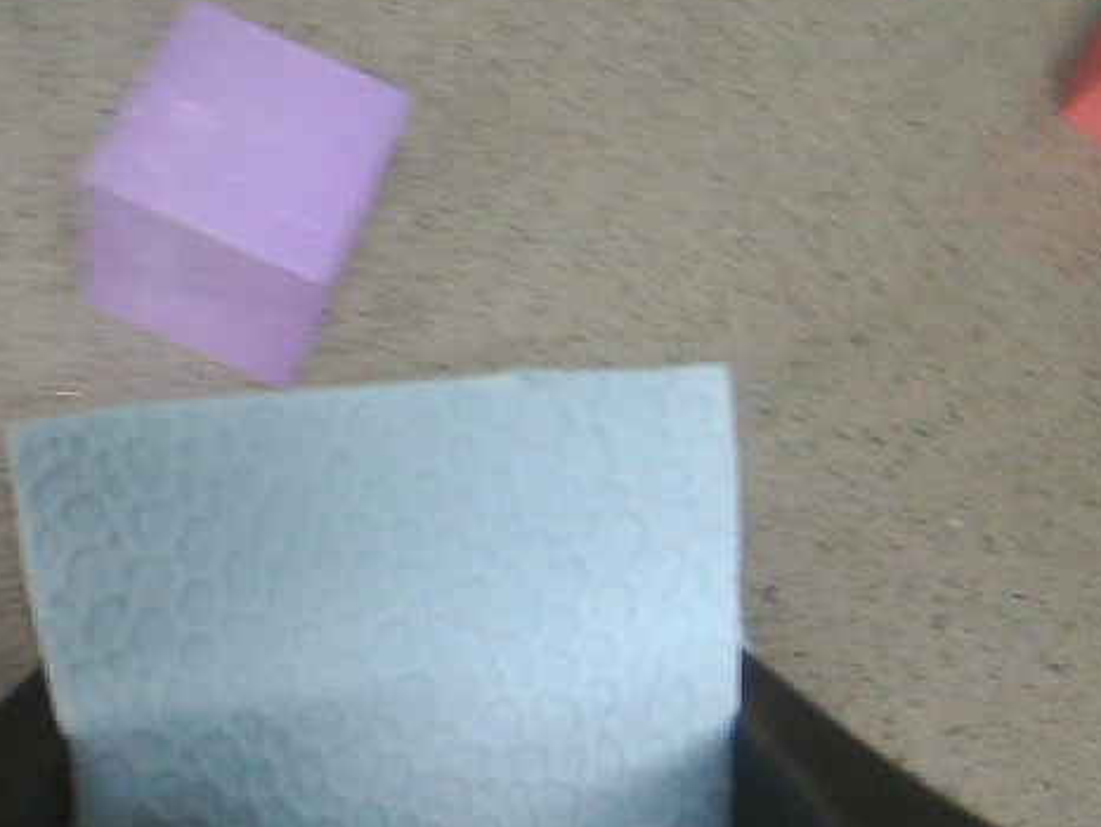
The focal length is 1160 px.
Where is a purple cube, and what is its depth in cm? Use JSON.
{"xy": [232, 180], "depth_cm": 26.6}
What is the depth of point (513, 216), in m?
0.354
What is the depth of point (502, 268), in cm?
34.6
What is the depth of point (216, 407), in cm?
9.0
